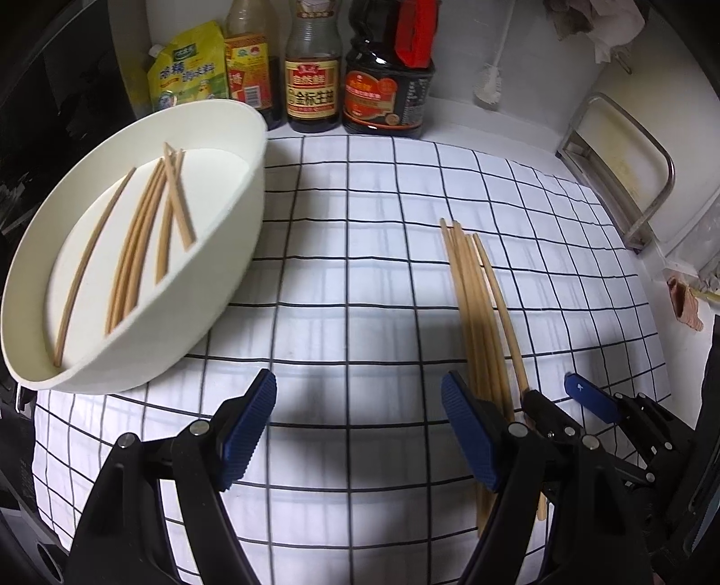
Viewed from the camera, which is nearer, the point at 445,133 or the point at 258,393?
the point at 258,393

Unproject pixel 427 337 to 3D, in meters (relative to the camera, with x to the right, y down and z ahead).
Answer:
(0.045, 0.023, 0.178)

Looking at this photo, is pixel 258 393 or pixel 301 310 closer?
pixel 258 393

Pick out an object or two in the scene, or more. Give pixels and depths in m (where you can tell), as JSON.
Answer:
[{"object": "white oval basin", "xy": [216, 251], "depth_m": 0.116}, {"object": "yellow pouch", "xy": [189, 72]}]

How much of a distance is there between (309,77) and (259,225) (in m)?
0.193

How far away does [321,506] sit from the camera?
0.406 ft

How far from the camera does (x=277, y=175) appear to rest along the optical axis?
0.792 ft

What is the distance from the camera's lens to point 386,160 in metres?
0.249

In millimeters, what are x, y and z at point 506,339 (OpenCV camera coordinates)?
(107, 27, 180)

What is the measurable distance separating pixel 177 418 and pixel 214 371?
0.042m

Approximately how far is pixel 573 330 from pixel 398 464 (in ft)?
0.614

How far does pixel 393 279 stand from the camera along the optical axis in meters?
0.196

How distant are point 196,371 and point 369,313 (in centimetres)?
12.2

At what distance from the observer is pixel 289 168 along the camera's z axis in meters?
0.245

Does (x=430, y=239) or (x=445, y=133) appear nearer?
(x=430, y=239)

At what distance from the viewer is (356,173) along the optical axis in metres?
0.245

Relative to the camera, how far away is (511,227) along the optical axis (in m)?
0.233

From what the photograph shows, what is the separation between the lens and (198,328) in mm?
139
